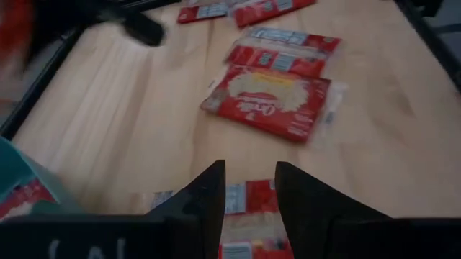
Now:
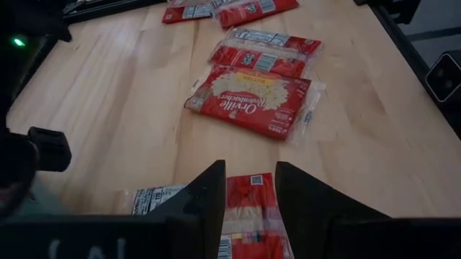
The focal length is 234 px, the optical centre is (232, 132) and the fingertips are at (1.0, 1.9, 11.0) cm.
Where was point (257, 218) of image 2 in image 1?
[277, 224]
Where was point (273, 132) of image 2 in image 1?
[293, 134]
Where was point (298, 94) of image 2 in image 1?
[318, 95]
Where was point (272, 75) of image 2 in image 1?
[291, 75]
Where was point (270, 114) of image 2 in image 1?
[289, 115]
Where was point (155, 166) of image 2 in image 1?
[172, 168]
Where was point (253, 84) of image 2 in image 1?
[270, 85]
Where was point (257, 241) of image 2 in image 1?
[279, 249]
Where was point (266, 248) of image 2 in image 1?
[286, 256]
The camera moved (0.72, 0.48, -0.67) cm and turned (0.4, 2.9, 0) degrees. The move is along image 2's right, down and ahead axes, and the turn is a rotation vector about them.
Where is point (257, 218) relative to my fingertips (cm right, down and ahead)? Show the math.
Same point in image 1: (277, 224)
Lens distortion: small
With the camera's turn undone = (277, 224) rotated by (-0.4, -2.9, 0) degrees = (265, 225)
Disparity in x = 265 - 257 = 8 px, too small to triangulate
Depth by eye ~ 23.4 cm
Right of the camera = (x - centre x) * depth / focal length = (257 - 232) * 23.4 / 234 = 2.5 cm
Down from the camera = (y - centre y) * depth / focal length = (218 - 132) * 23.4 / 234 = 8.6 cm
From the fingertips = (right, down, depth) - fingertips = (2.5, 8.6, 23.4) - (1.0, 1.9, 11.0) = (1.5, 6.7, 12.4) cm
Would the fingertips close on that exact spot? no
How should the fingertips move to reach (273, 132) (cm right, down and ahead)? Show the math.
Same point in image 1: (293, 134)
Lens distortion: small
With the camera's turn undone = (293, 134) rotated by (-0.4, -2.9, 0) degrees = (281, 136)
Disparity in x = 281 - 273 = 8 px, too small to triangulate
Depth by eye ~ 28.7 cm
Right of the camera = (x - centre x) * depth / focal length = (273 - 232) * 28.7 / 234 = 5.0 cm
Down from the camera = (y - centre y) * depth / focal length = (132 - 132) * 28.7 / 234 = 0.0 cm
From the fingertips = (right, down, depth) - fingertips = (5.0, 0.0, 28.7) - (1.0, 1.9, 11.0) = (4.0, -1.9, 17.7) cm
Would the fingertips close on that exact spot? no
